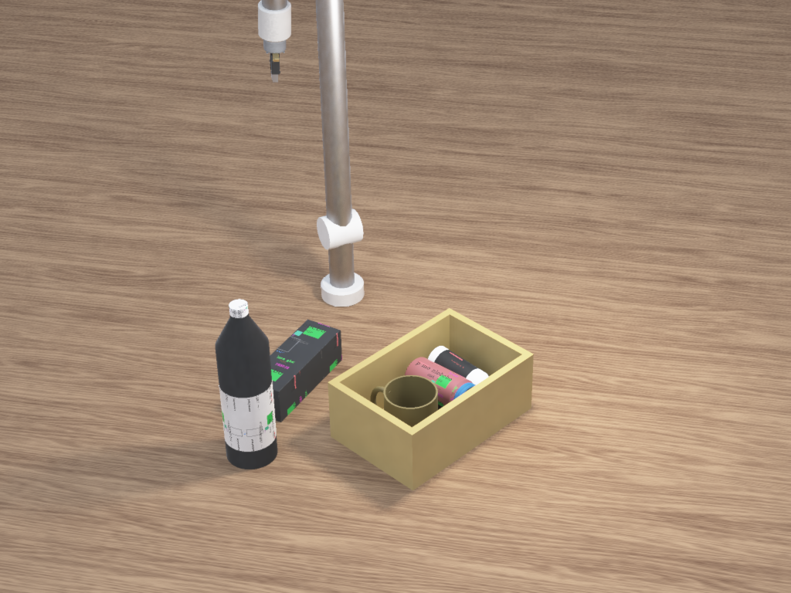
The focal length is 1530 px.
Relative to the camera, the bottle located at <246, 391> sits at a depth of 8.2 feet.
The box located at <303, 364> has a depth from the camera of 8.9 feet.
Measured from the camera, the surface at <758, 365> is 9.2 feet away.
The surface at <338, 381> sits 8.5 feet from the camera.
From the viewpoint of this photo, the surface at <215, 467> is 8.5 feet away.
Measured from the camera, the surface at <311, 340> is 9.1 feet away.
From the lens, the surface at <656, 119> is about 11.7 feet away.
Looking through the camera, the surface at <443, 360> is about 8.9 feet away.
